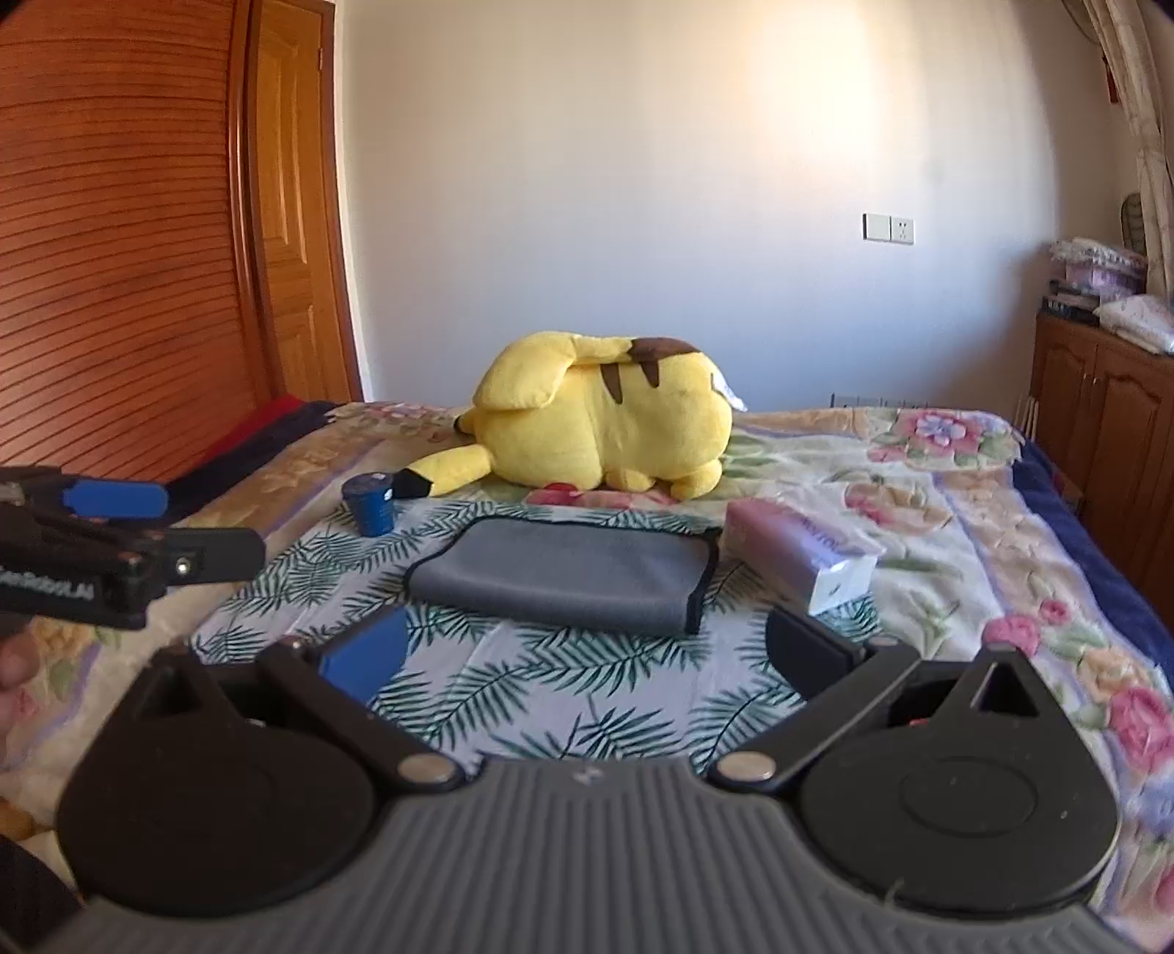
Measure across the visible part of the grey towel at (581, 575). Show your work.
Actual size ≈ 29.6 cm
Endpoints: (413, 565), (708, 584)
Apparent size = sqrt((708 - 413)^2 + (584 - 565)^2) = 296 px
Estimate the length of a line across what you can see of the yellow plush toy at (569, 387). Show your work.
Actual size ≈ 21.9 cm
Endpoints: (569, 333), (569, 484)
Apparent size = 484 - 333 = 151 px
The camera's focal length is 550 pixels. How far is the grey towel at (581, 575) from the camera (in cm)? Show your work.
Distance from the camera = focal length * actual size / apparent size = 550 * 29.6 / 296 = 55.0 cm
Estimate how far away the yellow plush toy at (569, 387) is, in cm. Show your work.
Distance from the camera = focal length * actual size / apparent size = 550 * 21.9 / 151 = 79.8 cm
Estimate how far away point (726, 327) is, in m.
1.651
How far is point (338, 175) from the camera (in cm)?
167.1
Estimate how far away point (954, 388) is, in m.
1.497
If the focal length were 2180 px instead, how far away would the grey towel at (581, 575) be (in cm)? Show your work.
Distance from the camera = focal length * actual size / apparent size = 2180 * 29.6 / 296 = 218.0 cm
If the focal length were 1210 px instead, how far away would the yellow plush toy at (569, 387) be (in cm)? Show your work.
Distance from the camera = focal length * actual size / apparent size = 1210 * 21.9 / 151 = 175.5 cm
